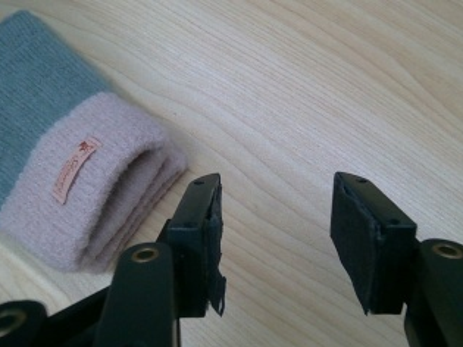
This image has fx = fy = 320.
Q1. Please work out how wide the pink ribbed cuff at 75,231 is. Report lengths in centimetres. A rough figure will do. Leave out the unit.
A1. 8

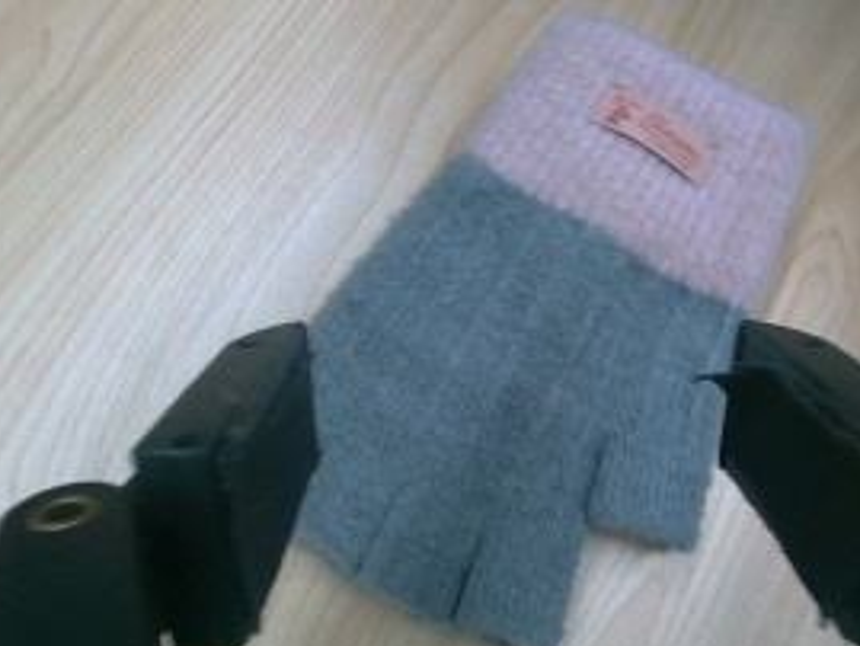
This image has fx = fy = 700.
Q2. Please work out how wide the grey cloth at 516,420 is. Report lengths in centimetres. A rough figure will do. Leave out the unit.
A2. 11

